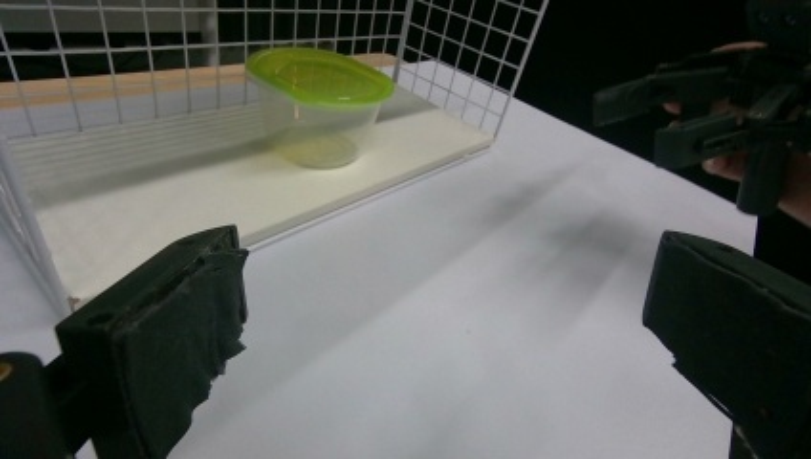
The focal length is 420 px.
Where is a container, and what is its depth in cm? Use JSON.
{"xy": [316, 79], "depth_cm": 32.2}
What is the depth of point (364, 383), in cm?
20.5
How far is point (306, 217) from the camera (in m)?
0.282
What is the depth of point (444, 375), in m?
0.219
